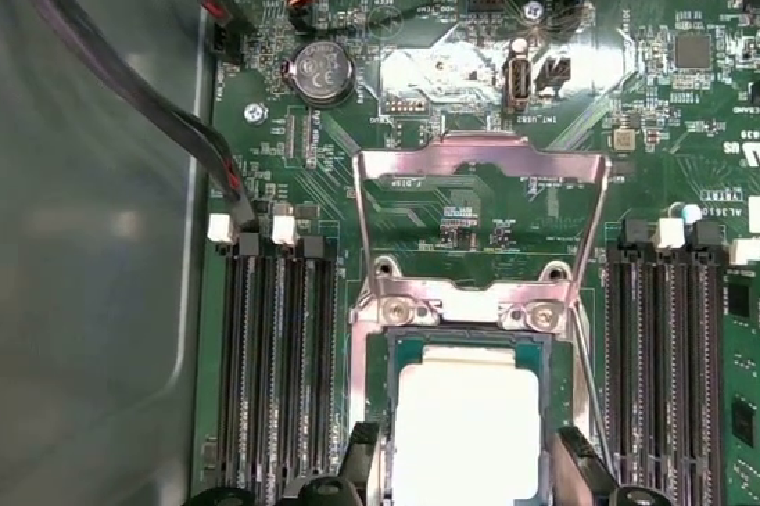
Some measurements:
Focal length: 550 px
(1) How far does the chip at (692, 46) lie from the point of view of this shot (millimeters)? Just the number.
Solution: 179
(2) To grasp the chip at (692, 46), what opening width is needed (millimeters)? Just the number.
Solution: 11
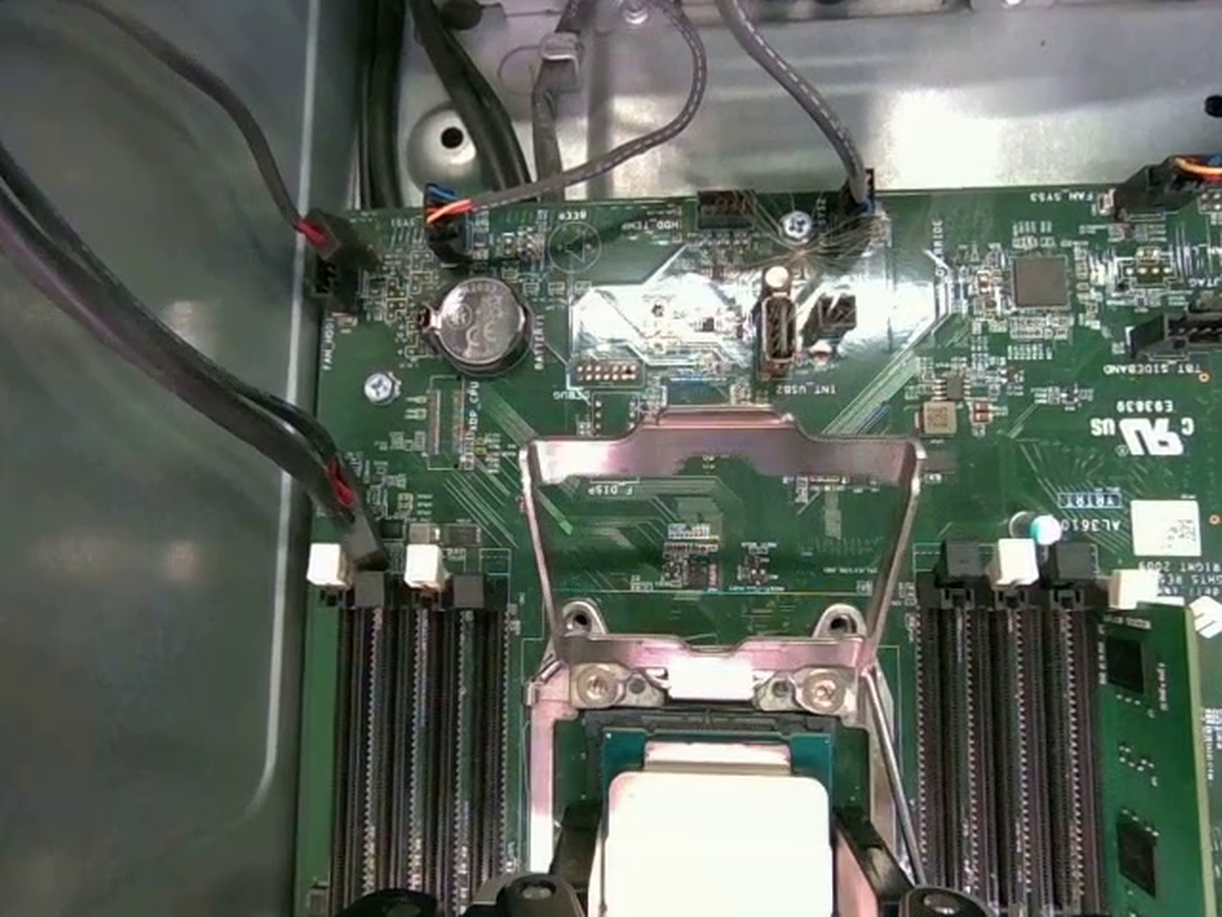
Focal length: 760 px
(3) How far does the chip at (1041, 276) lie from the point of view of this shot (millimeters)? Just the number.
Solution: 163
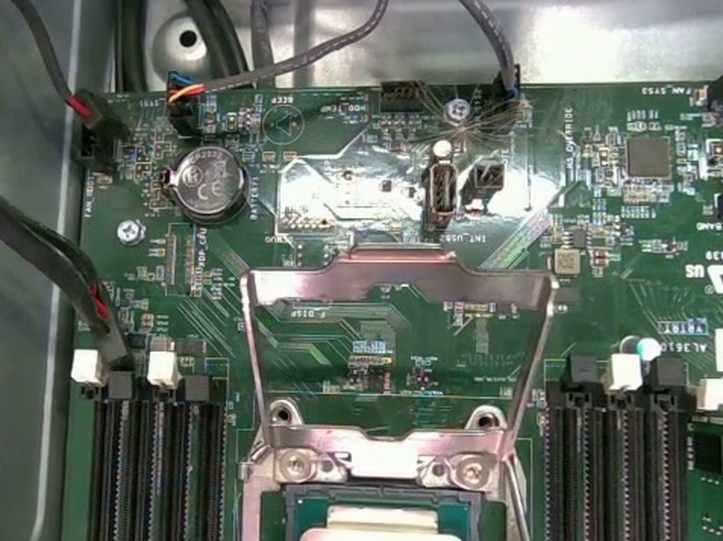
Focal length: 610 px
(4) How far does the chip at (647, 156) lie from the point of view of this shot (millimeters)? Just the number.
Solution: 165
